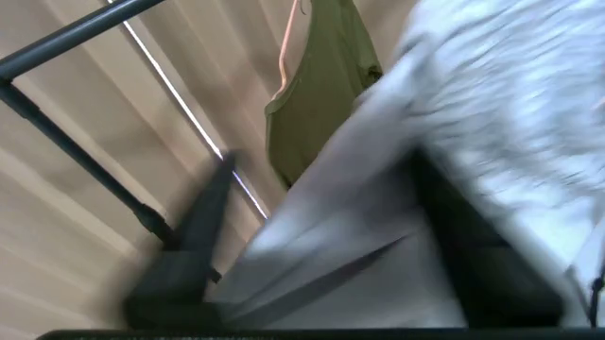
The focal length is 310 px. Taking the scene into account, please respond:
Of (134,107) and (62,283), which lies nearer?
(134,107)

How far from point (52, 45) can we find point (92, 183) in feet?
1.495

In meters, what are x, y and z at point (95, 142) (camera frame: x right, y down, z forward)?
(-0.443, -0.062, 0.663)

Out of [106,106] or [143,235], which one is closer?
[106,106]

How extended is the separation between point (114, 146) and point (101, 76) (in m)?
0.166

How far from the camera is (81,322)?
1081 millimetres

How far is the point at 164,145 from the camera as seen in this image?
28.79 inches

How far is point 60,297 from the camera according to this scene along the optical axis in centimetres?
96.0

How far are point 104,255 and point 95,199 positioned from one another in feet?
0.776

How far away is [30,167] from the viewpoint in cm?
67.0

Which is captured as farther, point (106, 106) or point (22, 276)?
point (22, 276)

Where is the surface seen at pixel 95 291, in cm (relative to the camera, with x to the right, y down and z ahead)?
(-66.6, 40.0, 99.7)

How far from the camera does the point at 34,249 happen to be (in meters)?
0.824

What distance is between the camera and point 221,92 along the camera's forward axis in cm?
68.6

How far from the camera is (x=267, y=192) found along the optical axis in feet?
3.090

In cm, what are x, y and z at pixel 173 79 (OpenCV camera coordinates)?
(-26.3, -19.3, 64.5)

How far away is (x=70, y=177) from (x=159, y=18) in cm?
43.6

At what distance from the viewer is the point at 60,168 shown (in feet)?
2.260

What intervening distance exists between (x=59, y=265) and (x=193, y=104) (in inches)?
26.08

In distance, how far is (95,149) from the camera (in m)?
0.677

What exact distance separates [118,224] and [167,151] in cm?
29.1
